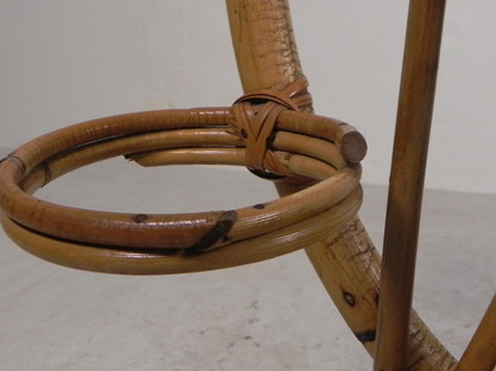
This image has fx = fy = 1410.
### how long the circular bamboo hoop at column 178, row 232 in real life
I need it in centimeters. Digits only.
15.5

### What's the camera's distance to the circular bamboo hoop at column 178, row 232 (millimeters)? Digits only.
575

